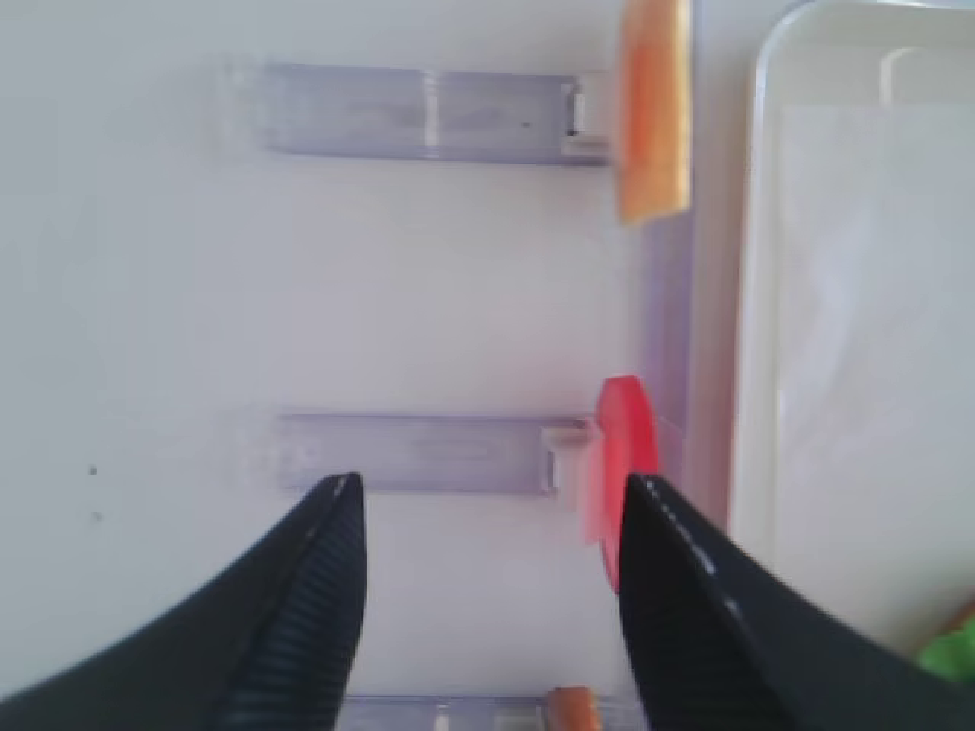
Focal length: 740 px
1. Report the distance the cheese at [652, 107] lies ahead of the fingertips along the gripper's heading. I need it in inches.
Projected onto the approach axis, the distance from the fingertips to the cheese at [652, 107] comes to 5.4 in.
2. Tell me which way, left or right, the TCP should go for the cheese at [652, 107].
The cheese at [652, 107] lies to the gripper's right.
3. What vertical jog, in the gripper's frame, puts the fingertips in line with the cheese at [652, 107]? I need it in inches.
The gripper's vertical error to the cheese at [652, 107], expressed in its own frame, is 2.0 in up.
